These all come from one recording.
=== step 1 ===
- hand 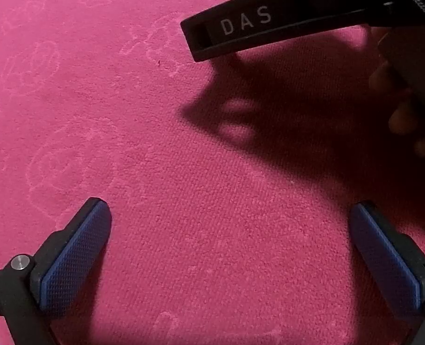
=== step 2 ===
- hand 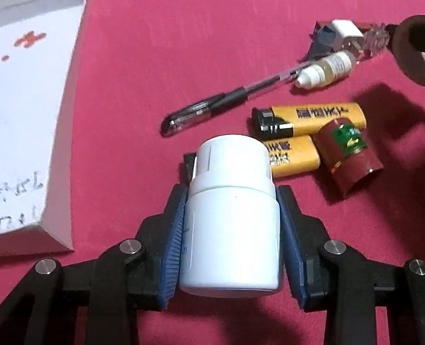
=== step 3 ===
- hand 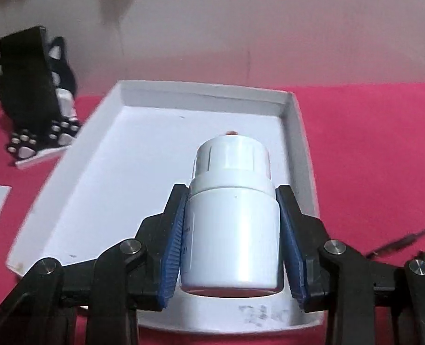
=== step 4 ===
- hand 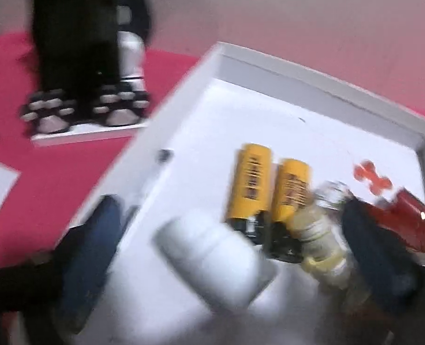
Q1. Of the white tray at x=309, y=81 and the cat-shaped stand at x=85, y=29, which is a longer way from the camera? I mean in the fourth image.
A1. The white tray

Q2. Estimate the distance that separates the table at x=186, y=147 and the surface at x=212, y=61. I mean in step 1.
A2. 6 centimetres

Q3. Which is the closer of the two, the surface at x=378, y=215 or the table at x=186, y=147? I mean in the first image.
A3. The surface at x=378, y=215

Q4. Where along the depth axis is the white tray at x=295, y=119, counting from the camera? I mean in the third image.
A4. 34 centimetres

